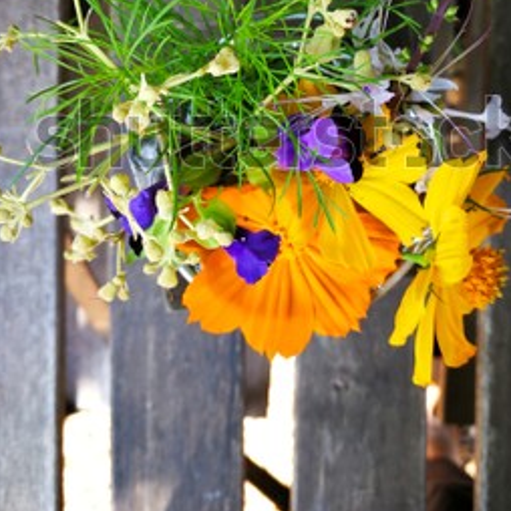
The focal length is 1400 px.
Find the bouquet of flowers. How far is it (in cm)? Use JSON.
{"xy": [272, 115], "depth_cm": 37.7}
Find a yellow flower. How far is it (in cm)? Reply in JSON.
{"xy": [447, 260], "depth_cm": 38.4}
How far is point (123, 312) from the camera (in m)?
0.499
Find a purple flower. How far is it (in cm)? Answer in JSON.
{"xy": [322, 145], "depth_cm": 36.7}
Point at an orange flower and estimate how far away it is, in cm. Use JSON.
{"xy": [298, 268], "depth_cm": 39.3}
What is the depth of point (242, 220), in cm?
38.5
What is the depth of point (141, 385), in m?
0.502
